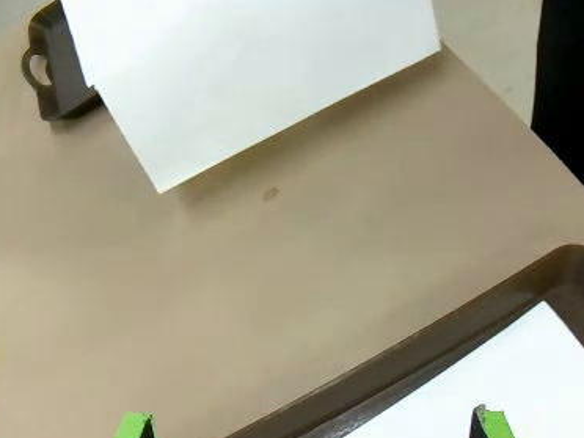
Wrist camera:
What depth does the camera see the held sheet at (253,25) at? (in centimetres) 35.6 centimetres.
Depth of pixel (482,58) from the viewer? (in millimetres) 1338 millimetres.
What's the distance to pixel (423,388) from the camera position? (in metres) 0.357 metres.
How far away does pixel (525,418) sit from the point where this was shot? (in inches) 13.0 inches.
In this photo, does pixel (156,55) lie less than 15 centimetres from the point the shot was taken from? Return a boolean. False
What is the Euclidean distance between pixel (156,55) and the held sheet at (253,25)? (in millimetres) 65 millimetres.
